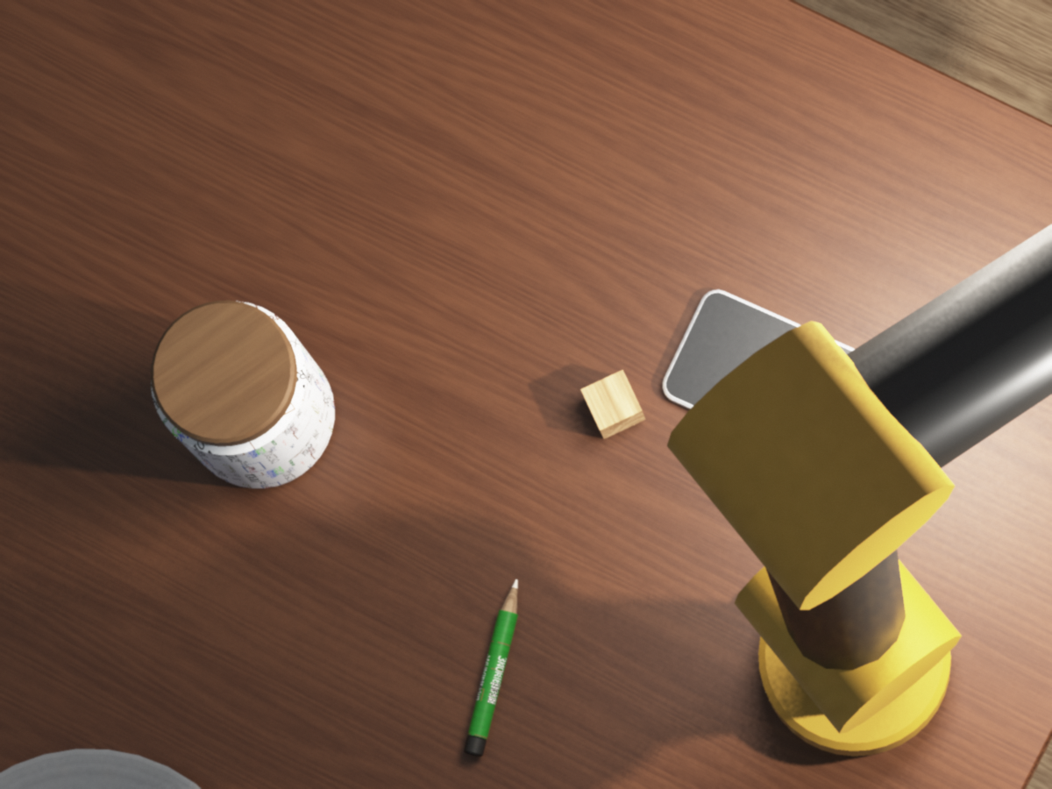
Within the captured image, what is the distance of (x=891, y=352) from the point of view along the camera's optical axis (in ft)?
5.750

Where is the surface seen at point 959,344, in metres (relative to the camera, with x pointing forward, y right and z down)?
(1.761, 0.187, -0.022)

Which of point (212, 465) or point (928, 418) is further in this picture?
point (212, 465)

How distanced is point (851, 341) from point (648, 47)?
219mm

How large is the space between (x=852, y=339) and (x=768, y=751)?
0.819 ft

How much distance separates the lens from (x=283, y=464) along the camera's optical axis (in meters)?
2.389

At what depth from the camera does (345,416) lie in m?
2.444

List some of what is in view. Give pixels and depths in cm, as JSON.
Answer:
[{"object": "jar", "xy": [242, 394], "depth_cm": 231.3}, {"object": "marker", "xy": [493, 675], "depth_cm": 239.2}]

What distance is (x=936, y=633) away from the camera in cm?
217.6

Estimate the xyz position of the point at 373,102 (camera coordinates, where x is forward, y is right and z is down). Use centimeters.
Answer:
(248.0, -9.3, -17.7)

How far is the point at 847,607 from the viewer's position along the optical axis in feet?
6.382

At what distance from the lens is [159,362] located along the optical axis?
2321mm

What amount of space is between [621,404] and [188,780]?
13.21 inches

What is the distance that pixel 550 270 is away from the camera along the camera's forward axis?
8.032 feet

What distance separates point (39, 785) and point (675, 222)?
50.3 centimetres

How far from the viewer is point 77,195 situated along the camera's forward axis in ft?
8.164

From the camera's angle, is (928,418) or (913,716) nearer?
(928,418)

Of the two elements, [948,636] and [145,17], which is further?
[145,17]
